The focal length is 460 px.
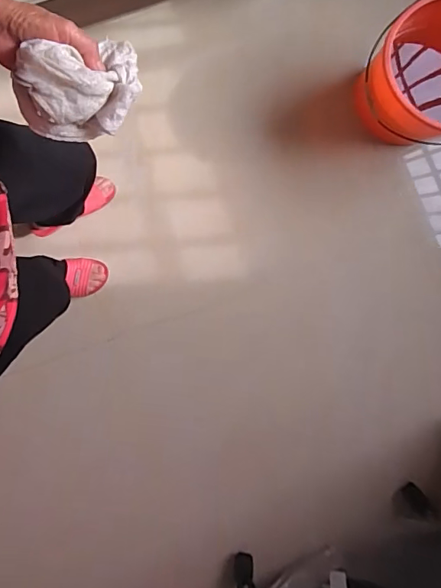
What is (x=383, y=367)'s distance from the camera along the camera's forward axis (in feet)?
4.423

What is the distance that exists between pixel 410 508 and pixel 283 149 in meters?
0.876

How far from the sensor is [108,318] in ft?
4.016

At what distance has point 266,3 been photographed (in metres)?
1.138

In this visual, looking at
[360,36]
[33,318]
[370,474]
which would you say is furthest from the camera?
[370,474]

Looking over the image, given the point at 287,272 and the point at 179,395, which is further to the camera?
the point at 179,395

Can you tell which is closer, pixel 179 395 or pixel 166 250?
pixel 166 250

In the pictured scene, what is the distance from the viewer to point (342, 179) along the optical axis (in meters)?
1.190

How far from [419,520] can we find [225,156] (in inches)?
36.64

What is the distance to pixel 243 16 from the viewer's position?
3.760ft

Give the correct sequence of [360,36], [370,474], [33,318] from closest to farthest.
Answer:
1. [33,318]
2. [360,36]
3. [370,474]

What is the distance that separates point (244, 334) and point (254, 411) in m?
0.199

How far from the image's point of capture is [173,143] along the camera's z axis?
115.8 centimetres

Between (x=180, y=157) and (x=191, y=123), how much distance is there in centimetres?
10.2

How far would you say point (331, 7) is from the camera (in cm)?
115.0

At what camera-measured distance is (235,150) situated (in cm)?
116.8

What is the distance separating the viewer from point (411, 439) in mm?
1365

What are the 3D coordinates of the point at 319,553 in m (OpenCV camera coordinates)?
(0.199, 0.535, 1.292)

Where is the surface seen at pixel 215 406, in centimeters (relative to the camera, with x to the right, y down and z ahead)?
(-2.8, 26.1, 135.8)

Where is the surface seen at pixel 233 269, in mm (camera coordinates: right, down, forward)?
(25, -83, 1222)

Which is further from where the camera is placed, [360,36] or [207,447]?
[207,447]

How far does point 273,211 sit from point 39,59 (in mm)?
873

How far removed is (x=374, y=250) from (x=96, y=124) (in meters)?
0.975
